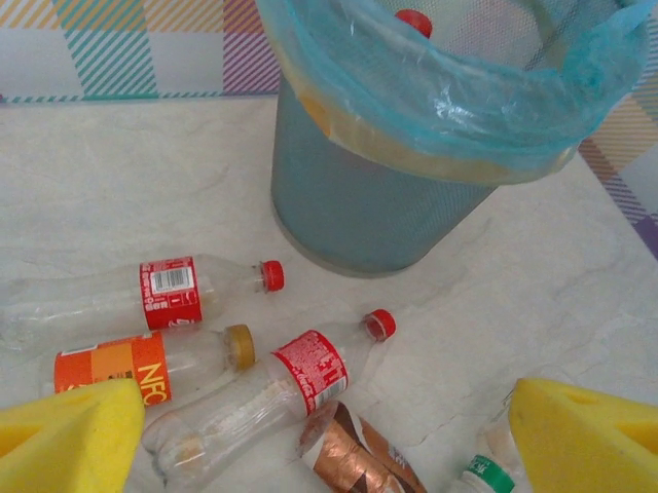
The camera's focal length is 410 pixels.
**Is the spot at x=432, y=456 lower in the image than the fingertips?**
Yes.

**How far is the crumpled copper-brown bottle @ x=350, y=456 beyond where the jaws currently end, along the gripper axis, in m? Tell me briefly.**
Around 0.137 m forward.

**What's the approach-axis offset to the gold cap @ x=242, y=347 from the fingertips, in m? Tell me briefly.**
Looks like 0.207 m.

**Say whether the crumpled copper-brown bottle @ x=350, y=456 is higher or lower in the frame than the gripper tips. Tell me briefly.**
The crumpled copper-brown bottle @ x=350, y=456 is lower in the frame.

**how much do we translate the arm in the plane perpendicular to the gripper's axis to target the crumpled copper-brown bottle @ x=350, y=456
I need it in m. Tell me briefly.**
It needs 0.020 m to the right and 0.205 m down.

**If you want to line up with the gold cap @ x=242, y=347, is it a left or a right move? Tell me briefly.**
That's left.

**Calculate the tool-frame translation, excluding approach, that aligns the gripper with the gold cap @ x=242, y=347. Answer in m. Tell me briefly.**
You'd move 0.070 m to the left and 0.158 m down.

